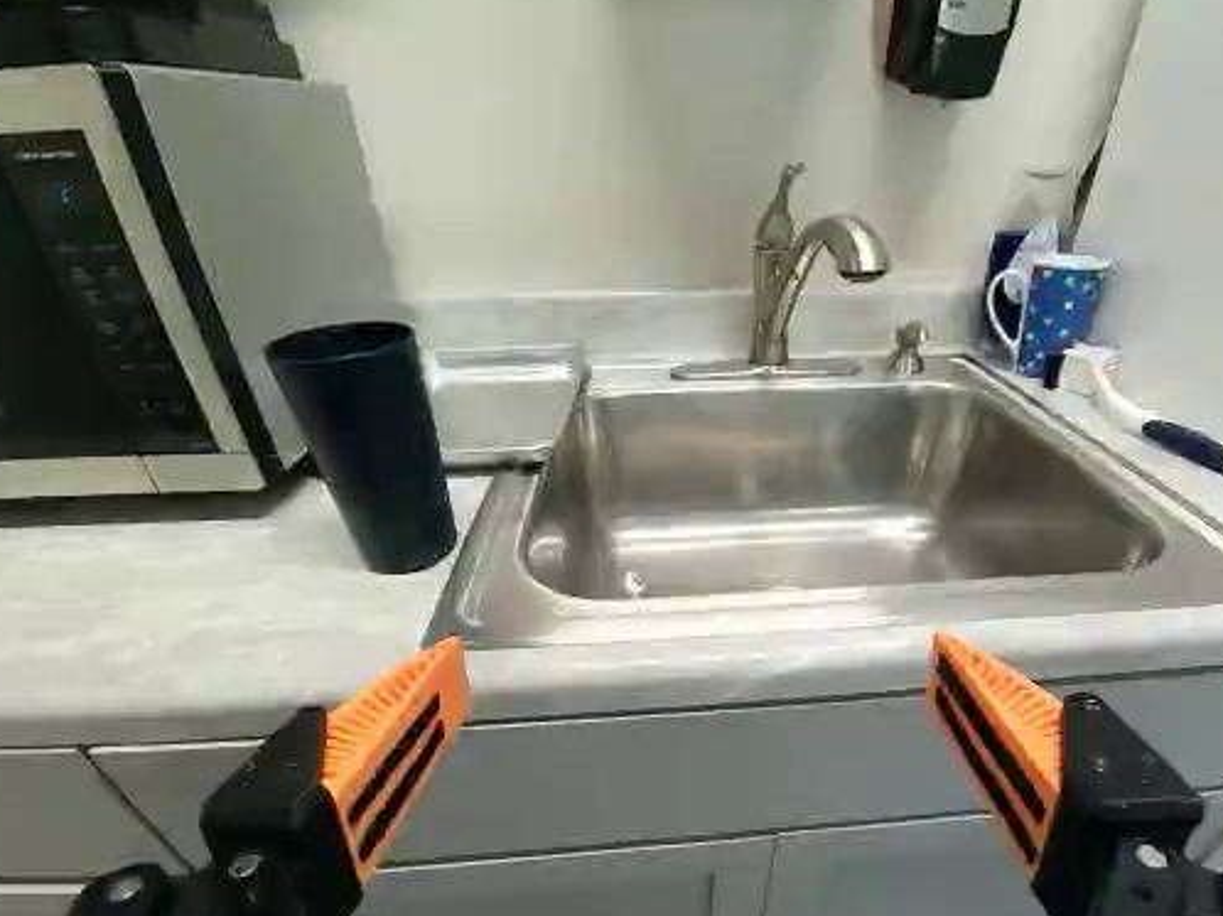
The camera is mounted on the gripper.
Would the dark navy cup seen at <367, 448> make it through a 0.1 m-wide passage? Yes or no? Yes.
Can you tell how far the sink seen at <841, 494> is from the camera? 82.7 cm from the camera.
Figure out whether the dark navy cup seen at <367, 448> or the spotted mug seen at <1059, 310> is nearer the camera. The dark navy cup is the nearer one.
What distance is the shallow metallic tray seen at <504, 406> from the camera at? That's 68.7 cm.
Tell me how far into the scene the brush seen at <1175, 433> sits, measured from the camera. Roughly 58.6 cm.
